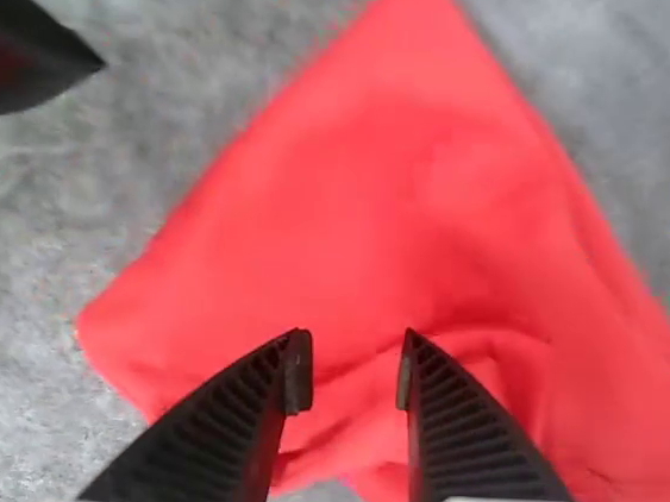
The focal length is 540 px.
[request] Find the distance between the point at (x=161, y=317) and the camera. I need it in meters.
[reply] 0.183
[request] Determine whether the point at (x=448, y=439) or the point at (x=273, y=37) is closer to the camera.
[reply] point at (x=448, y=439)
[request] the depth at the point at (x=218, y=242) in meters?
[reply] 0.176
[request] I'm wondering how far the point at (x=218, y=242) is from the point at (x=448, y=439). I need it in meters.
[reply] 0.108
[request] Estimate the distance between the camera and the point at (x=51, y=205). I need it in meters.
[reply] 0.178
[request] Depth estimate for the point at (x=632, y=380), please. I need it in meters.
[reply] 0.188
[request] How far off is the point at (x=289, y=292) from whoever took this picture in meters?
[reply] 0.185
